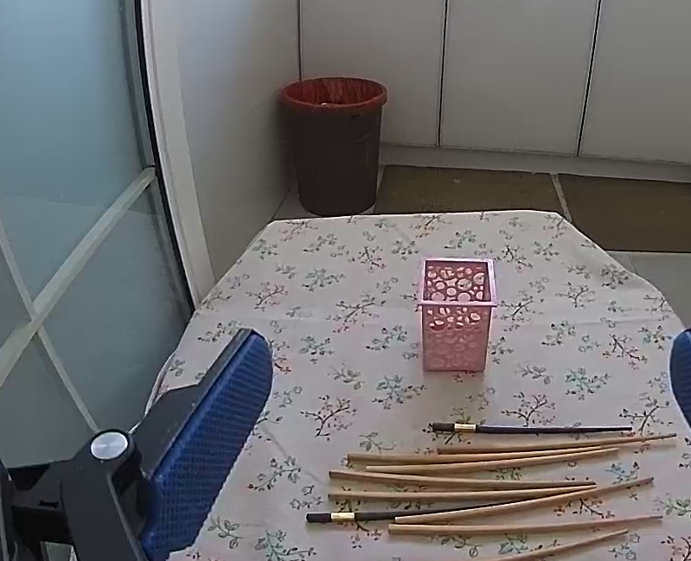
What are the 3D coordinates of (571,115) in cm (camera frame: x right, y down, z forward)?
(61.3, -45.0, 131.8)

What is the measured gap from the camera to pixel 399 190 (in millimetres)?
1426

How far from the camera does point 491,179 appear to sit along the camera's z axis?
1.45 m

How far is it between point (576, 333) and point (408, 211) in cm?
79.9

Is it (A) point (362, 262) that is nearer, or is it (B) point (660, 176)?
(A) point (362, 262)

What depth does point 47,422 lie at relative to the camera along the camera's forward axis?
38.7cm

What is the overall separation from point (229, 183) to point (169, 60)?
20.11 inches

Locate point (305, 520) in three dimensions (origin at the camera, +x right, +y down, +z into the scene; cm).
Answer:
(-4.4, 21.1, 43.7)

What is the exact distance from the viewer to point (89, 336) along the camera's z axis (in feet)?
1.54

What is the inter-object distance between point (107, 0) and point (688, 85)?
1.42 meters

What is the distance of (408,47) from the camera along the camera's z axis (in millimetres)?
1302

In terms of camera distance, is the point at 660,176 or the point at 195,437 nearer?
the point at 195,437

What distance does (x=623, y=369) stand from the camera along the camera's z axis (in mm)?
535

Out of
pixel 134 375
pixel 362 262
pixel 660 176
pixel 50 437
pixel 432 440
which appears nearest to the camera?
pixel 50 437

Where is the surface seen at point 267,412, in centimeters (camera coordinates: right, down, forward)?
(-8.4, 13.6, 53.7)

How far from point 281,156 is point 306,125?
0.17 m

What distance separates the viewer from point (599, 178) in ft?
4.69

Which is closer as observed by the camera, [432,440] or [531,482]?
[531,482]

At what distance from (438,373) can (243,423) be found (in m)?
0.47

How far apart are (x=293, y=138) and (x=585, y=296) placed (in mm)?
855

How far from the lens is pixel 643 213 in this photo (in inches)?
49.90

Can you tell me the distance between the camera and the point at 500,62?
4.172 feet

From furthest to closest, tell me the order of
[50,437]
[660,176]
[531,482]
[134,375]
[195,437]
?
[660,176], [134,375], [531,482], [50,437], [195,437]
